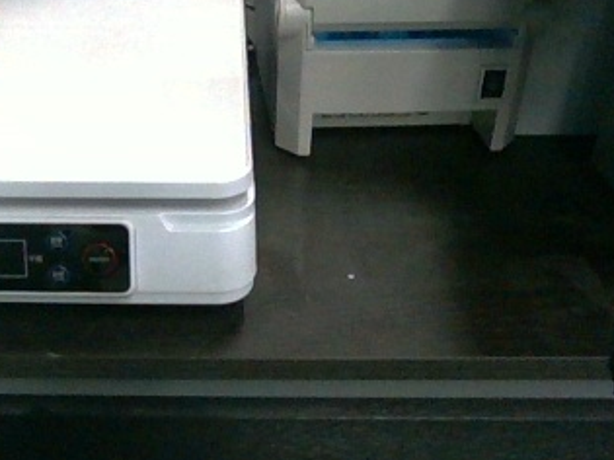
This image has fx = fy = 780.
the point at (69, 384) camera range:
40 centimeters.
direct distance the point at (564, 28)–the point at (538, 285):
19 centimeters.
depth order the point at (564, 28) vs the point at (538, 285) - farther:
The point at (564, 28).
